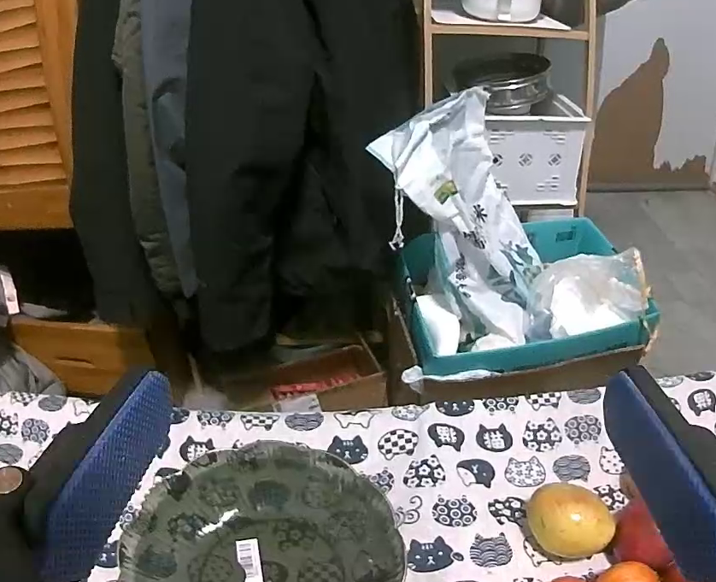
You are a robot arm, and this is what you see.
Operator: How far is point x=479, y=273 from me, looking through this camera? (in metres)
Robot: roughly 0.715 meters
Operator: Say how far point x=133, y=235 is from point x=689, y=79. (in metres)
Robot: roughly 1.842 meters
Operator: camera to point x=607, y=136 distance pls
(in metres)
Robot: roughly 1.649 meters
Operator: Is point x=689, y=79 more than 1 meter from where the picture was taken?
Robot: yes
Operator: How far from the camera would you say point x=10, y=501 is? (in metres)
Robot: roughly 0.067 meters
